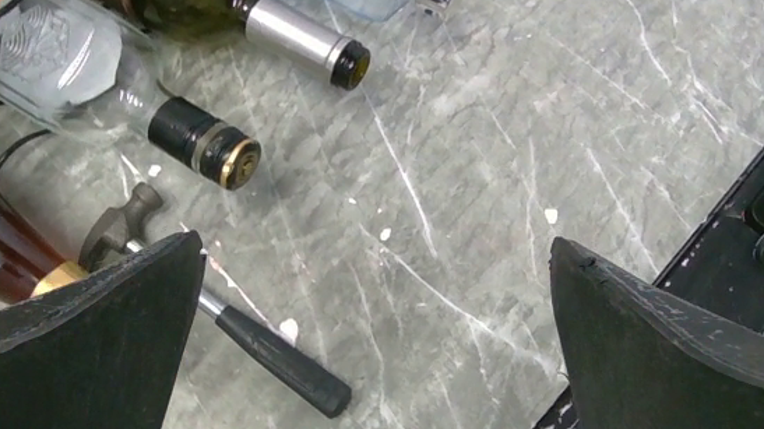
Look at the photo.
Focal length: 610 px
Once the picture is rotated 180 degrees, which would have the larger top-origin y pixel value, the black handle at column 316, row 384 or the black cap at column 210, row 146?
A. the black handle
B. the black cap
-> B.
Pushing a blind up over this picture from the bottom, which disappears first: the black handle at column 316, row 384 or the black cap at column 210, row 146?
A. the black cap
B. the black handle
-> B.
